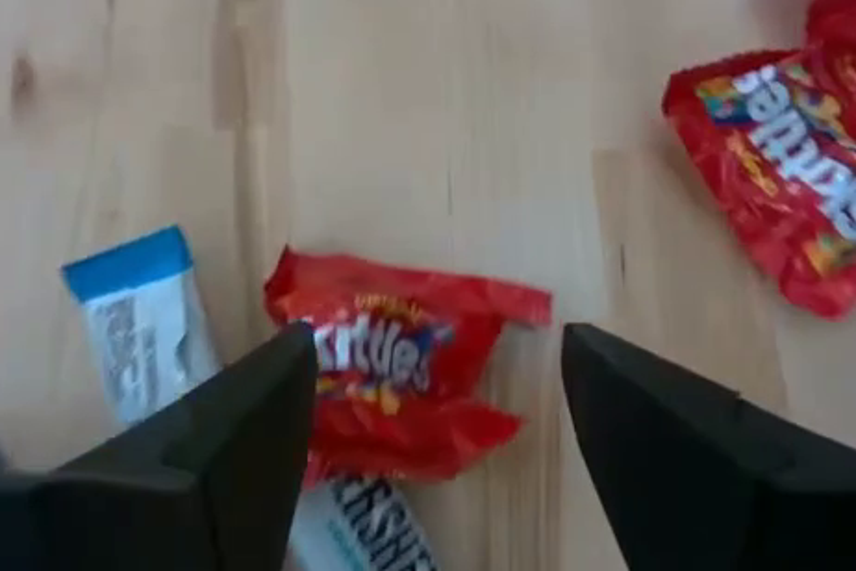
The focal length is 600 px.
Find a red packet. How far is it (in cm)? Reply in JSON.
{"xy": [393, 355], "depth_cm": 14.8}
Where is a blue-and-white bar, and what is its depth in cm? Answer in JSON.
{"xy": [136, 325], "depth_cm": 15.6}
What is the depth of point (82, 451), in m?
0.166
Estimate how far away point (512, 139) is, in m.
0.175
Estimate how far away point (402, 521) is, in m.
0.151
